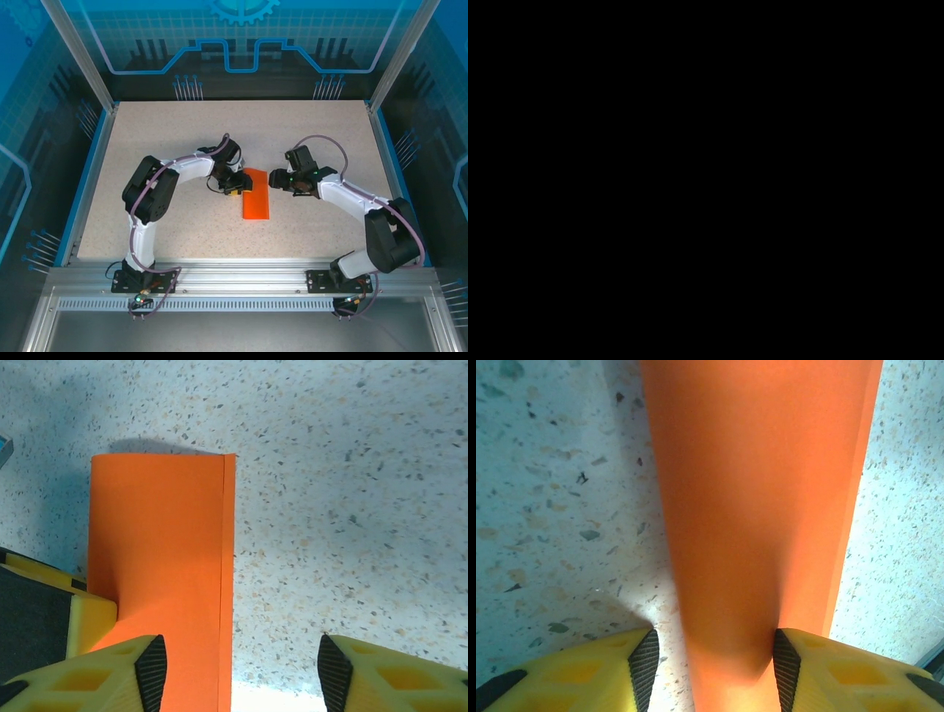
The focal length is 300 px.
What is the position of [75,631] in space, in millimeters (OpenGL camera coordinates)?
(-75, -45, -140)

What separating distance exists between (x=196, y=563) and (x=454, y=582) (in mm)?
128

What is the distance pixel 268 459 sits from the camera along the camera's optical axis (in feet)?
0.542

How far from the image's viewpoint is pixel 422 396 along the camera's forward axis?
0.138 m

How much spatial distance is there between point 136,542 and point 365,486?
0.426 ft

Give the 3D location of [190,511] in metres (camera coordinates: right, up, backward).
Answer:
(-0.025, 0.014, -0.172)

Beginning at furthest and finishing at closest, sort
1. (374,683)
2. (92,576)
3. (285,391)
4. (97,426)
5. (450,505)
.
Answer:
1. (97,426)
2. (92,576)
3. (285,391)
4. (450,505)
5. (374,683)

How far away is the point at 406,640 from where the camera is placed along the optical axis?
13.7 centimetres

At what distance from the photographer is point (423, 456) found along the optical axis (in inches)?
5.39

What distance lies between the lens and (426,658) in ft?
0.438

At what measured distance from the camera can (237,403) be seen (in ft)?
0.568

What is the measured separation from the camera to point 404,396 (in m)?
0.141

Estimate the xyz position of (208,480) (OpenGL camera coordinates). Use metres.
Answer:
(-0.014, 0.032, -0.173)

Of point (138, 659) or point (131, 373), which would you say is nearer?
point (138, 659)

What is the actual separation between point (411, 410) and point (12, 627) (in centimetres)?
20.4

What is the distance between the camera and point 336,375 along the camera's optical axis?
0.152 m

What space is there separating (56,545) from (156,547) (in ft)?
0.347

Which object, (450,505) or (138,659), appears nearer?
(138,659)

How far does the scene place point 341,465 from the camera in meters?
0.151

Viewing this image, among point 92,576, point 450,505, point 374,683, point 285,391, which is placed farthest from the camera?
point 92,576

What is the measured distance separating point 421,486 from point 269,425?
0.083 metres

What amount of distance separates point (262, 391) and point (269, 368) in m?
0.013

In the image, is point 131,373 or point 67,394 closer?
point 131,373
